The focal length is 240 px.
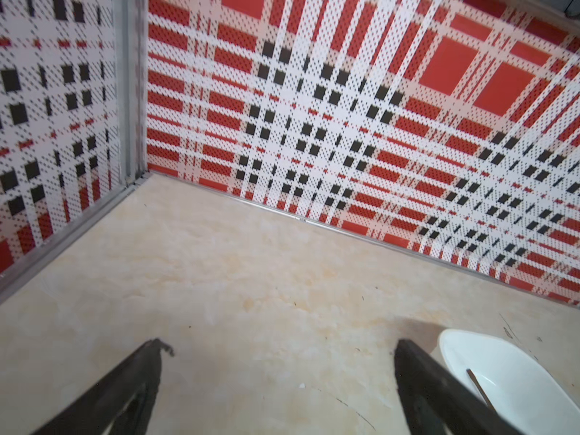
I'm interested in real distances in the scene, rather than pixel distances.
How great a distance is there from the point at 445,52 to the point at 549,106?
0.774 ft

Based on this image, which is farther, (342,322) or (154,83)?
(154,83)

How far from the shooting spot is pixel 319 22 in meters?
0.401

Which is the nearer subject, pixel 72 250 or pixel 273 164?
pixel 72 250

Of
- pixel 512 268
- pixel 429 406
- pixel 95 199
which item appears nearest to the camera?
pixel 429 406

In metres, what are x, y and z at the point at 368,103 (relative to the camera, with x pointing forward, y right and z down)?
(0.472, 0.147, -0.203)

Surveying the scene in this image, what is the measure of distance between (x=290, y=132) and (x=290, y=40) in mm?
146

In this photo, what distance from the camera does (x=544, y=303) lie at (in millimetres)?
615

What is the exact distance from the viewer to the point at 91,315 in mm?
251

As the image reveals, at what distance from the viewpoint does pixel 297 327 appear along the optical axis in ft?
1.081

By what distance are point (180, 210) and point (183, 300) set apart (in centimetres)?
18.5

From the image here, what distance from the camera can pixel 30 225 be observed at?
1.021 feet

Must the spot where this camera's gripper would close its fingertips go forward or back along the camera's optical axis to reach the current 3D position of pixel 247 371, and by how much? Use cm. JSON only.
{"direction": "forward", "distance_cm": 17.1}

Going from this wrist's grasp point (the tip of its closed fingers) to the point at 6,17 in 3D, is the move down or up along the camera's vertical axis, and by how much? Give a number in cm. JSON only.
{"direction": "up", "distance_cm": 23.5}

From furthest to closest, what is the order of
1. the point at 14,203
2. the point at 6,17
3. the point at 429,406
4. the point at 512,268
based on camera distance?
the point at 512,268
the point at 14,203
the point at 6,17
the point at 429,406

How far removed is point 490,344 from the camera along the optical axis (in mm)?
349

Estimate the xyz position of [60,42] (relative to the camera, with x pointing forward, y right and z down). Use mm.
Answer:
(285, -287, -204)

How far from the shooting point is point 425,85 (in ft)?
1.504

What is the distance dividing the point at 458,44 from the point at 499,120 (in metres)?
0.168

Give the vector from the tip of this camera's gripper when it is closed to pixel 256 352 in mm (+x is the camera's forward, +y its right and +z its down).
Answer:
(191, -33, 97)

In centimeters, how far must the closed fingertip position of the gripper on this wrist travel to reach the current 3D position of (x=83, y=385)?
22.8

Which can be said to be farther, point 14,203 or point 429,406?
point 14,203

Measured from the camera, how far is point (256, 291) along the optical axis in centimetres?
35.3

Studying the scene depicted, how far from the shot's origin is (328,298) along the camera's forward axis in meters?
0.393

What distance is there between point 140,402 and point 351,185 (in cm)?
53.4

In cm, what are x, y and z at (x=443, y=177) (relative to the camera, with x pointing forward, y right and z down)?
(55.9, 33.6, -8.2)

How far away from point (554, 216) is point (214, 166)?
0.795 m
